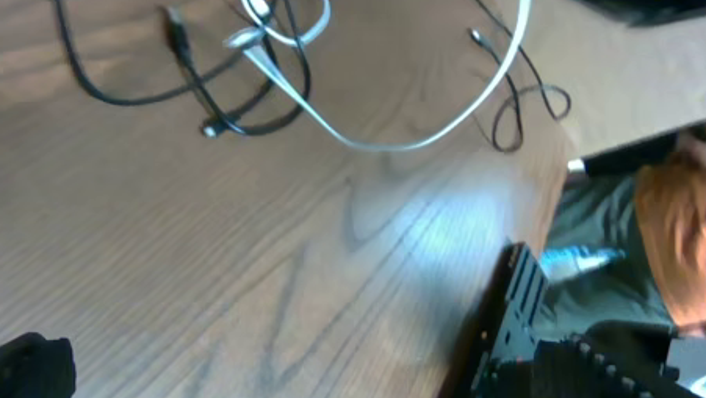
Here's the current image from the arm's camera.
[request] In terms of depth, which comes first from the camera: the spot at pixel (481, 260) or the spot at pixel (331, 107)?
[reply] The spot at pixel (331, 107).
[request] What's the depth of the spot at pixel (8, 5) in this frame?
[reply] 27.0 centimeters.
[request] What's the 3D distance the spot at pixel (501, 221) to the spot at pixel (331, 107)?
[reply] 29.1 centimeters.
